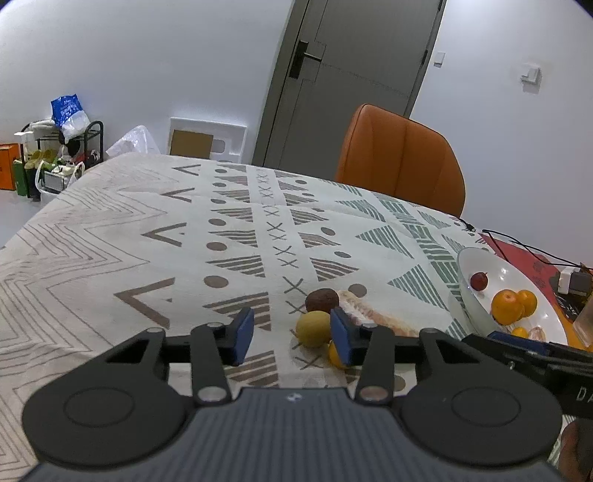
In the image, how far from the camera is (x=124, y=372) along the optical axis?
6.0cm

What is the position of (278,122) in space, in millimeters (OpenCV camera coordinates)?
(-86, -727, 1483)

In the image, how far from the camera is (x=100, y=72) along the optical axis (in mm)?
1078

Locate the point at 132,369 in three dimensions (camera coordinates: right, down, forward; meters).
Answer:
(-0.045, 0.033, 0.062)

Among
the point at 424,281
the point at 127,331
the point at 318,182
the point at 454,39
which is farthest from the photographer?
the point at 454,39

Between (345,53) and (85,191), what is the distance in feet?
5.088

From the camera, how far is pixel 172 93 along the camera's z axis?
1277mm

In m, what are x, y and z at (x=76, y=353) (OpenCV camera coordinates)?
(-0.135, 0.065, 0.123)

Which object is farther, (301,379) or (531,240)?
(531,240)

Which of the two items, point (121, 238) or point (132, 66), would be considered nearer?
point (121, 238)

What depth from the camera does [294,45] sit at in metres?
1.224

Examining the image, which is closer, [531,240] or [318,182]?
[318,182]

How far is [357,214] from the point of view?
378 millimetres

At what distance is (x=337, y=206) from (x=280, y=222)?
0.108 metres

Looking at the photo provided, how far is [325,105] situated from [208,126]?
0.681 meters

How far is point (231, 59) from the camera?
4.029 feet

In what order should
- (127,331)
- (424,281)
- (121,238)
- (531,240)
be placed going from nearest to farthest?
(127,331)
(121,238)
(424,281)
(531,240)

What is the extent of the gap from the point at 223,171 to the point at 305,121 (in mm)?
1285

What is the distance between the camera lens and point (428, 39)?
1.220 metres

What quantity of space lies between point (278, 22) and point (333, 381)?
1.633 meters

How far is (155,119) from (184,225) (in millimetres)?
1481

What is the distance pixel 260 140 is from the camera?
1529mm

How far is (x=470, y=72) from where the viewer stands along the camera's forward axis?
980mm
